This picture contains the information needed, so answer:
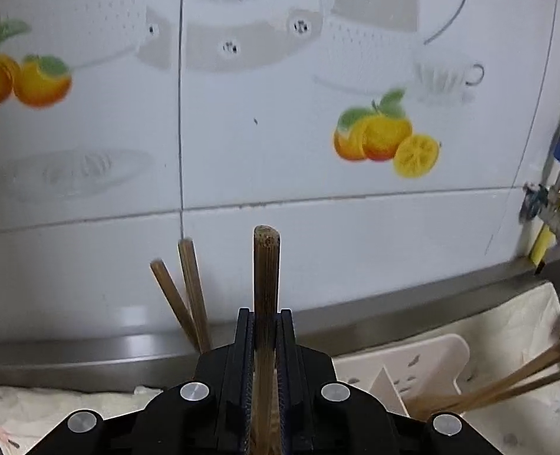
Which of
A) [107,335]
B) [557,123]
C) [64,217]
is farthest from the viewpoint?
[557,123]

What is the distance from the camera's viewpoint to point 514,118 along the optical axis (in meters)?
0.278

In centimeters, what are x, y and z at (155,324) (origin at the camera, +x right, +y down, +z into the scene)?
(-9.9, 7.7, 27.0)

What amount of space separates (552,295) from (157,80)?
0.603m

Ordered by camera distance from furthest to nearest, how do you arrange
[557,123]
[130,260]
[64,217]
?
1. [557,123]
2. [130,260]
3. [64,217]

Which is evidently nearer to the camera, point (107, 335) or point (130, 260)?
point (130, 260)

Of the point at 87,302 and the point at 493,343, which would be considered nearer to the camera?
the point at 87,302

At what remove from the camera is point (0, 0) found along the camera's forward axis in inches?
4.62

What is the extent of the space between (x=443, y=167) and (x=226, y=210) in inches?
7.16

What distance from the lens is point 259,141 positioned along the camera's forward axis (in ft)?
0.713

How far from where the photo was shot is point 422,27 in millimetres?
206

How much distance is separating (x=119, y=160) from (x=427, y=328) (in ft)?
1.106

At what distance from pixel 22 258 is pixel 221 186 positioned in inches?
5.85

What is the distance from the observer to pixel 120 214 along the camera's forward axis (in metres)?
0.212

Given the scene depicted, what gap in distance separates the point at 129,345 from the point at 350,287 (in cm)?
19.6

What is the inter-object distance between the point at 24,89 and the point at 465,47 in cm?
29.3

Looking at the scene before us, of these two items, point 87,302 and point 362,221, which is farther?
point 362,221

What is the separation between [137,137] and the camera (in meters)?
0.190

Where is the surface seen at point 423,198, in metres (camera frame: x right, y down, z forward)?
(0.122, -0.024, 0.292)

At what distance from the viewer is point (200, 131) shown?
20.1cm

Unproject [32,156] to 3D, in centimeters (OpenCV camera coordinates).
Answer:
(-14.3, -4.1, 17.2)

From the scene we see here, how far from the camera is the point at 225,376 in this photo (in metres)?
0.087

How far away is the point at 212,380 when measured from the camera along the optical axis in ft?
0.282
